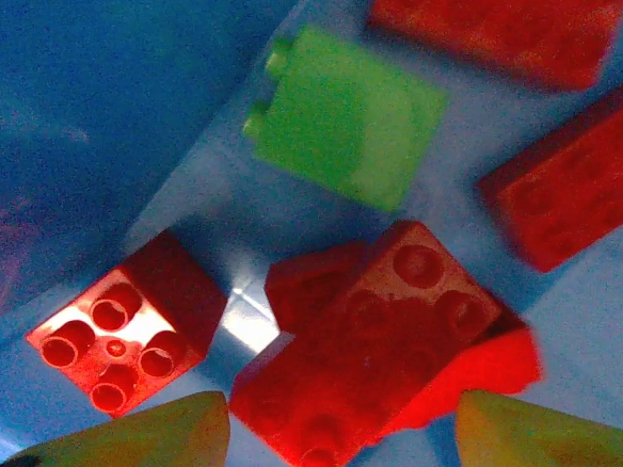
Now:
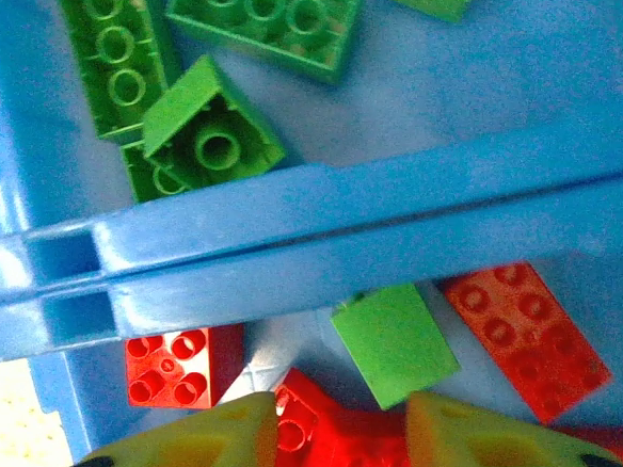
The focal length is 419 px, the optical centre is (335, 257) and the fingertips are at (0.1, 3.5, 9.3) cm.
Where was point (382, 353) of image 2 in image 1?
[342, 151]
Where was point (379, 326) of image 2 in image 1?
[314, 122]
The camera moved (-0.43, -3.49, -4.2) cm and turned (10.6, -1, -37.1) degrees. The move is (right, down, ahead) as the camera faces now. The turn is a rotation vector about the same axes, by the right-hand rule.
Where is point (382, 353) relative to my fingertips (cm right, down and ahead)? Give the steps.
Match in image 1: (342, 151)
Lens distortion: small
Without the rotation = (342, 151) rotated by (-10.6, 1, 37.1) degrees = (386, 253)
Parallax in y = 253 - 353 = -100 px
Pixels from centre = 253 - 257 = -4 px
Depth = (focal length * move down - pixels from centre * move ahead) / parallax = (419 * (-3.49) - (-4) * (-4.2)) / (-100) = (-1462.31 - 16.8) / (-100) = -1479.11 / (-100) = 14.8 cm
Right of the camera = (x - centre x) * depth / focal length = (382 - 335) * 14.8 / 419 = 1.7 cm
Down from the camera = (y - centre y) * depth / focal length = (353 - 257) * 14.8 / 419 = 3.4 cm
Offset = (right, down, depth) - fingertips = (1.7, 3.4, 14.8) - (0.1, 3.5, 9.3) = (1.6, -0.1, 5.5) cm
Between the fingers? no
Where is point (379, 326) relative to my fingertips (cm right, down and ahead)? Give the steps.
Match in image 1: (314, 122)
Lens distortion: small
Without the rotation = (314, 122) rotated by (-10.6, 1, 37.1) degrees = (380, 215)
Parallax in y = 215 - 326 = -111 px
Pixels from centre = 215 - 257 = -42 px
Depth = (focal length * move down - pixels from centre * move ahead) / parallax = (419 * (-3.49) - (-42) * (-4.2)) / (-111) = (-1462.31 - 176.4) / (-111) = -1638.71 / (-111) = 14.8 cm
Right of the camera = (x - centre x) * depth / focal length = (379 - 335) * 14.8 / 419 = 1.6 cm
Down from the camera = (y - centre y) * depth / focal length = (326 - 257) * 14.8 / 419 = 2.4 cm
Offset = (right, down, depth) - fingertips = (1.6, 2.4, 14.8) - (0.1, 3.5, 9.3) = (1.5, -1.1, 5.5) cm
Between the fingers? no
